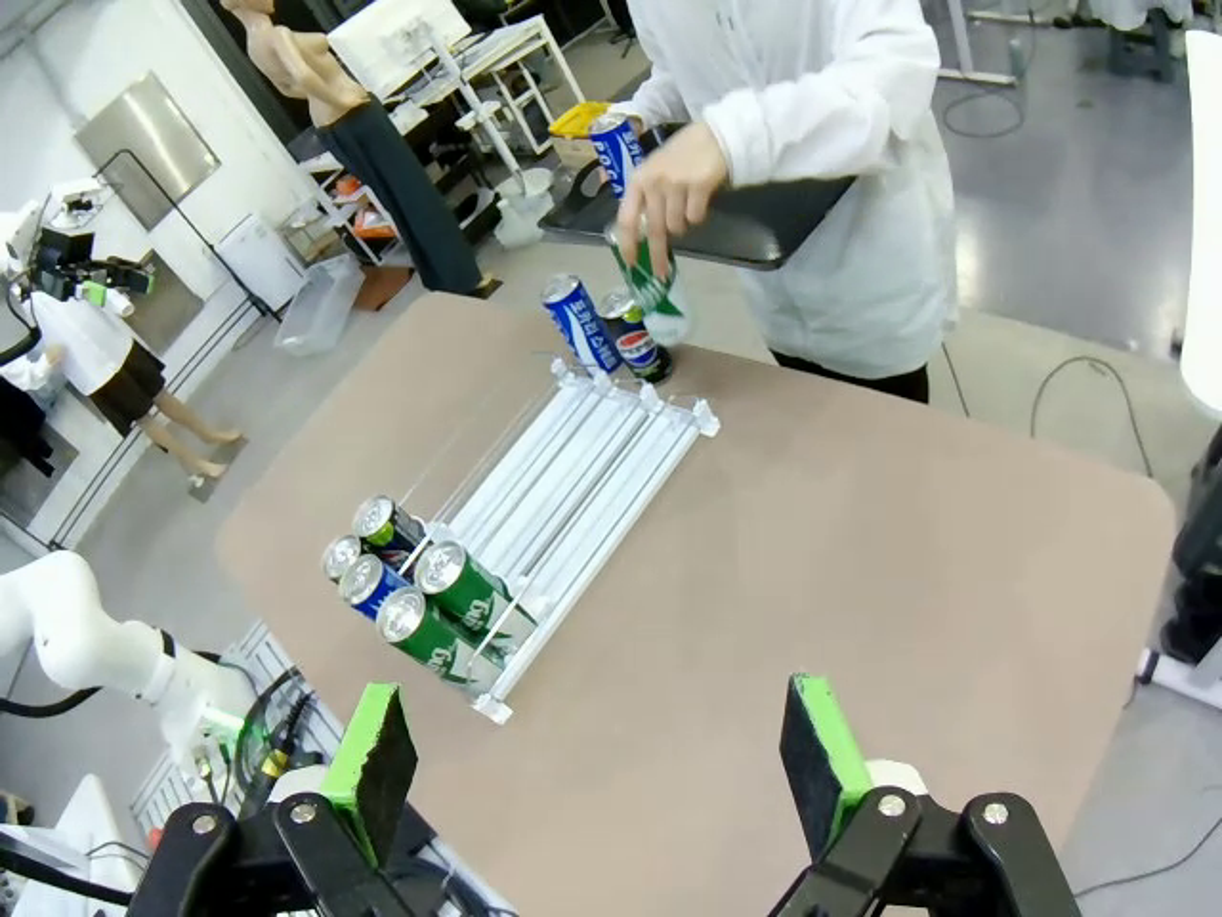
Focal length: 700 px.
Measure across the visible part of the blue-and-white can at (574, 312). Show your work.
Physical span ≈ 13.4 cm
Endpoints: (553, 277), (609, 371)
Span in pixels = sqrt((609 - 553)^2 + (371 - 277)^2) = 109 px
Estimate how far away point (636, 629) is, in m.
0.629
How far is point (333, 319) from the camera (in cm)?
325.8
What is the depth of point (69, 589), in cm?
71.7
